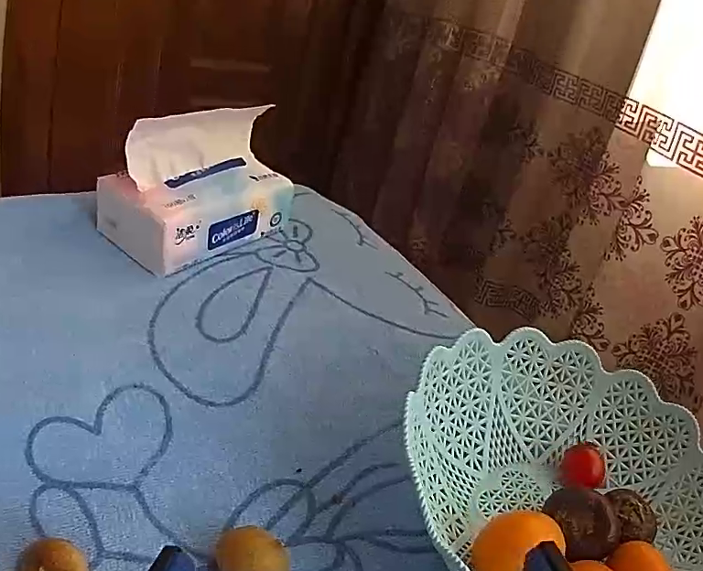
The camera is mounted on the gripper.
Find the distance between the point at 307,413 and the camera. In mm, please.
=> 294 millimetres
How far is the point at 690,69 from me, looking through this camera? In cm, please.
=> 58.9 centimetres
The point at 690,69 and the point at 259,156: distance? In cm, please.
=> 93.9 centimetres
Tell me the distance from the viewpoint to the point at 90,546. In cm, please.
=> 19.5 centimetres
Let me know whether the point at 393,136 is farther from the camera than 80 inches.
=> nope
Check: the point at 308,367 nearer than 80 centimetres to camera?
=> yep
